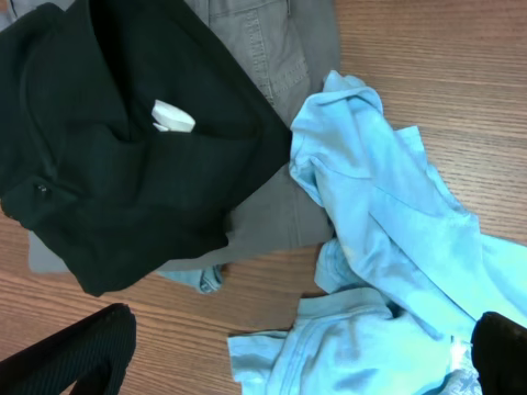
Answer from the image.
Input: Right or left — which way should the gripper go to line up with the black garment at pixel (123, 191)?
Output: Left.
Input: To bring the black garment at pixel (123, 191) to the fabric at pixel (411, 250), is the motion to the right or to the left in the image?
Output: Right.
